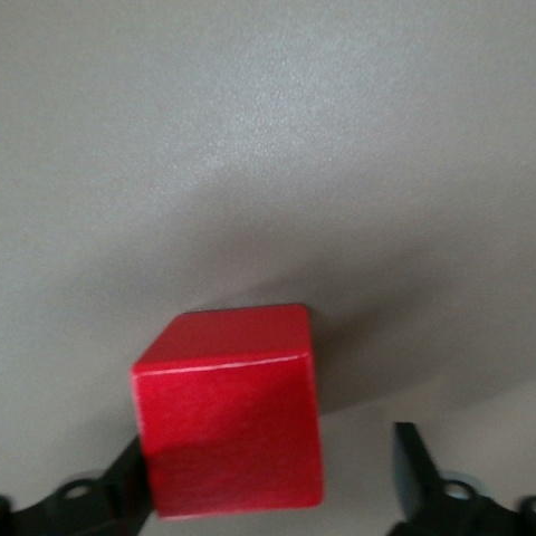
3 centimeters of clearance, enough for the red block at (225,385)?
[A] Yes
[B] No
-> B
